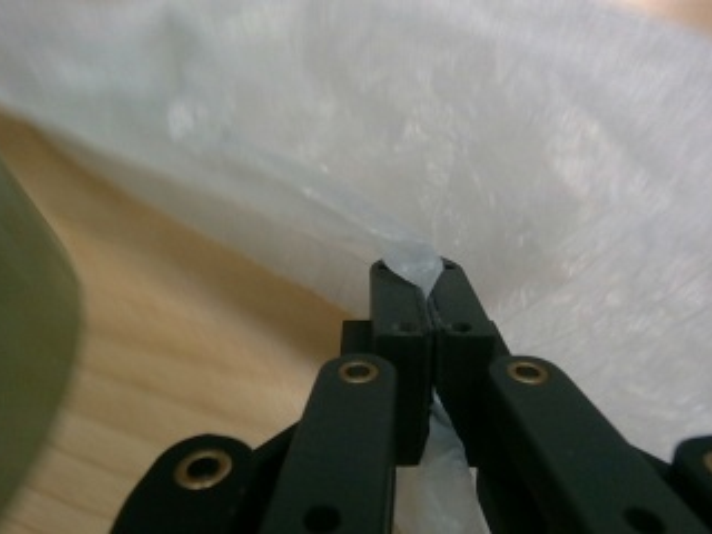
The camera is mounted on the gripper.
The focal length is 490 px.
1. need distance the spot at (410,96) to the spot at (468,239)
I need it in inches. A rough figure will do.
3 in
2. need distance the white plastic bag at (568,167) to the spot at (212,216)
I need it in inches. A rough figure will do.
5 in
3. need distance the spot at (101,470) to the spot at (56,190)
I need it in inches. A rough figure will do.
4 in
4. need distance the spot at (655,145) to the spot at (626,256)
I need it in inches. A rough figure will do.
2 in
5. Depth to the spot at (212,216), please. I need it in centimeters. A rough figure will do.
15 cm
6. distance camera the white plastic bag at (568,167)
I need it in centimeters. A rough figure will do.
16 cm
